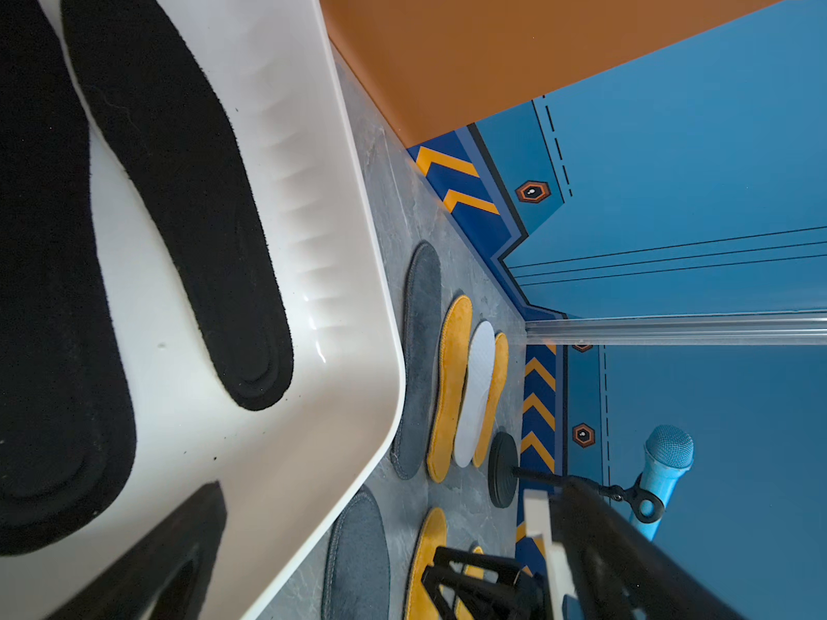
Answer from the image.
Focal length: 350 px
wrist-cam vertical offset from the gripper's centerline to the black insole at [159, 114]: 8.9 cm up
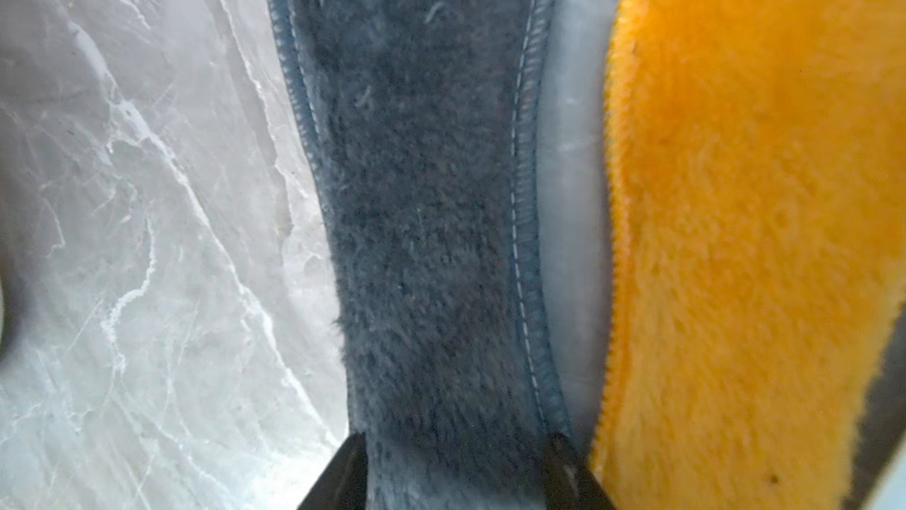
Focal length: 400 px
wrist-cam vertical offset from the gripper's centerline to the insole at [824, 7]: 8.9 cm up
